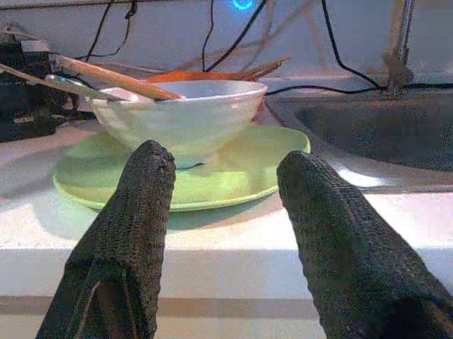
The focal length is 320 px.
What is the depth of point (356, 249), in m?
0.062
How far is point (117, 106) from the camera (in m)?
0.230
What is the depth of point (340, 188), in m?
0.076
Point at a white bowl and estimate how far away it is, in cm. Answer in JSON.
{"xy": [194, 125], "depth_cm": 23.7}
